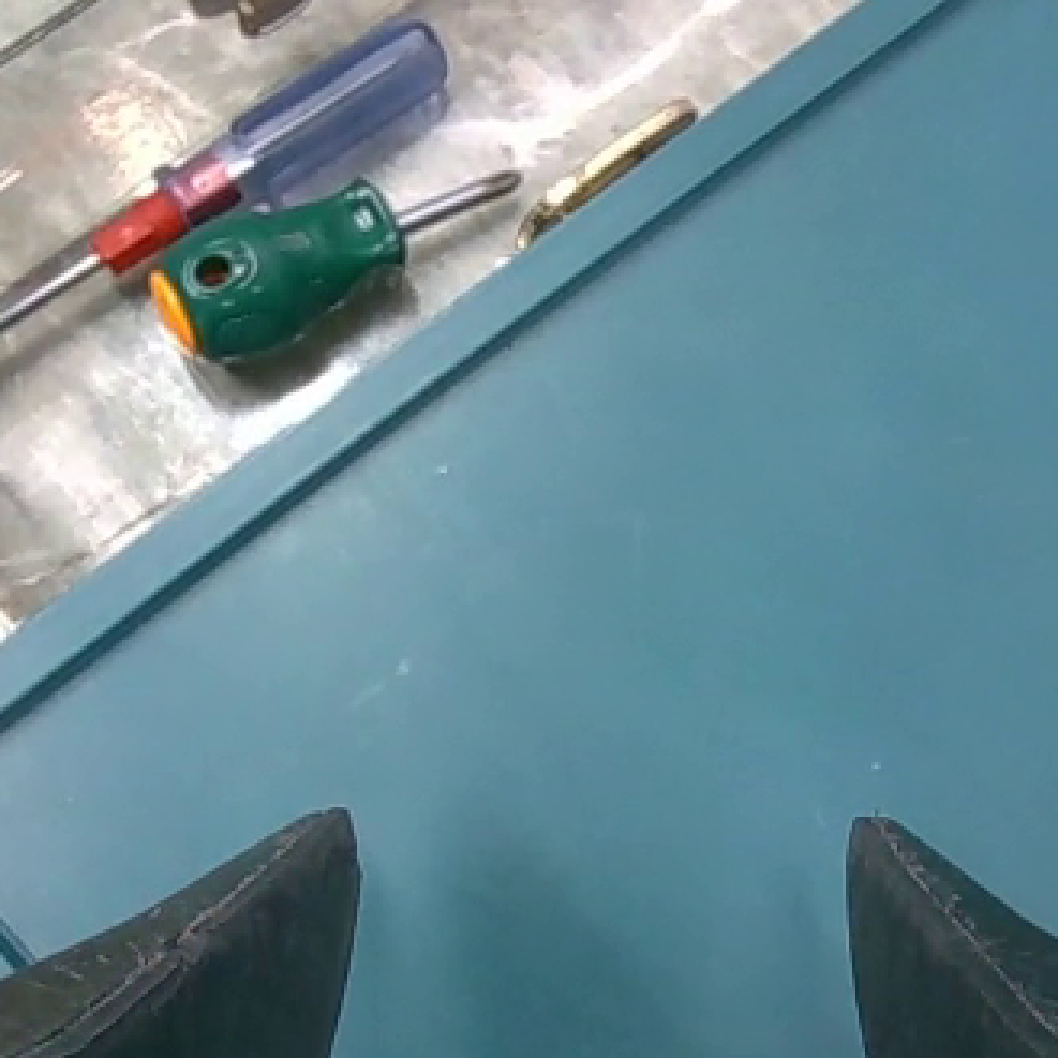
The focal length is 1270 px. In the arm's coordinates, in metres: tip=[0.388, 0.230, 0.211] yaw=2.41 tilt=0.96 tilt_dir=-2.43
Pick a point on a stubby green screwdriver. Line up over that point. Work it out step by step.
Stubby green screwdriver: at (239, 291)
Where the gripper would land: (561, 831)
Gap right in the image ≈ -0.065 m
Gap up in the image ≈ 0.125 m
Image right, in the arm's axes = (cos(yaw), sin(yaw)) = (cos(2.41), sin(2.41)) = (-0.744, 0.668)
Image up, in the arm's axes = (-sin(yaw), cos(yaw)) = (-0.668, -0.744)
Move = gap right × image right + gap up × image up = -0.065 × (-0.744, 0.668) + 0.125 × (-0.668, -0.744) = (-0.035, -0.136) m
Target = tip + move = (0.388, 0.230) + (-0.035, -0.136) = (0.353, 0.094) m
Length of the move = √((-0.035)² + (-0.136)²) = 0.140 m
Lined up already (within 0.02 m)? 0.140 ≥ 0.02, so no
